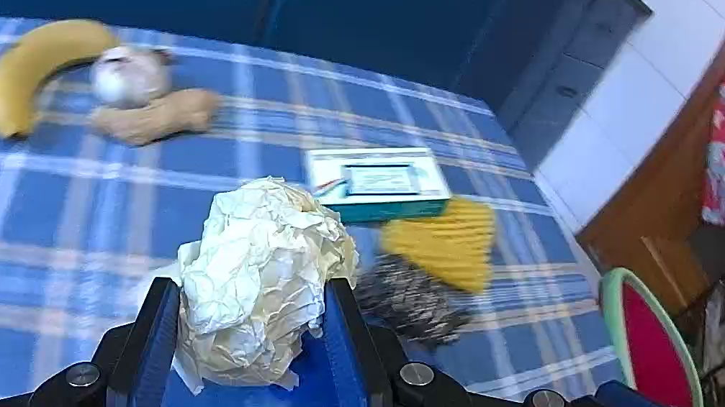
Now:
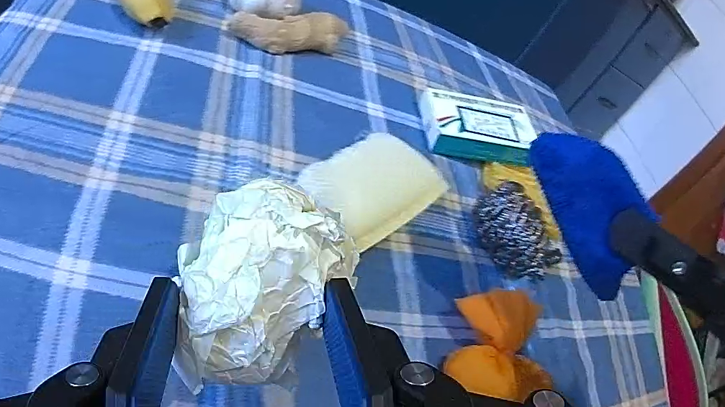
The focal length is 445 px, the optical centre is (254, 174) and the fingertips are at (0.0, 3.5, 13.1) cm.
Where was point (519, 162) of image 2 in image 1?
[424, 214]
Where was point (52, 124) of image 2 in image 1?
out of view
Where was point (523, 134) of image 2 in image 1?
[425, 182]
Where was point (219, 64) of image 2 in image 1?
[79, 169]
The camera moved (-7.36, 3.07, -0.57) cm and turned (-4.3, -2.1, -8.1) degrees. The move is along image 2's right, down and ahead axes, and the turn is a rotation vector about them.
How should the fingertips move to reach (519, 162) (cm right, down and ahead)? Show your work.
Same point in image 1: (424, 214)
Lens distortion: too large to triangulate
Depth by eye: about 28.2 cm
Right of the camera: about 19.3 cm
Down from the camera: about -0.9 cm
Offset = (right, down, depth) - fingertips = (19.3, -0.9, 28.2) - (0.0, 3.5, 13.1) = (19.3, -4.4, 15.1) cm
Between the fingers? no
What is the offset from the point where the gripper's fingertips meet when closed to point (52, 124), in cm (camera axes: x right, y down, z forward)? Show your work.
Same point in image 1: out of view, so can't triangulate
Depth by eye: about 20.1 cm
Right of the camera: about -9.9 cm
Down from the camera: about -2.5 cm
Offset = (right, down, depth) - fingertips = (-9.9, -2.5, 20.1) - (0.0, 3.5, 13.1) = (-9.9, -6.0, 7.0) cm
Between the fingers? no
